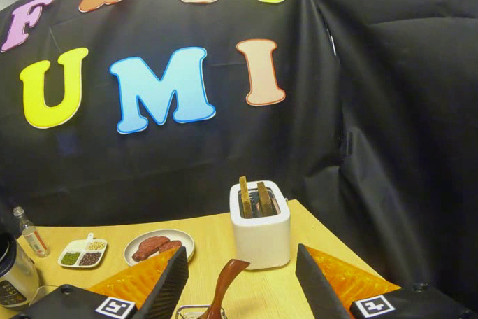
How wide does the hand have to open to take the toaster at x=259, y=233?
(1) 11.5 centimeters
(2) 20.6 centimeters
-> (1) 11.5 centimeters
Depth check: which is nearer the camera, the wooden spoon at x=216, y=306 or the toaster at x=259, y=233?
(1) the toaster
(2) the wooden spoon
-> (2) the wooden spoon
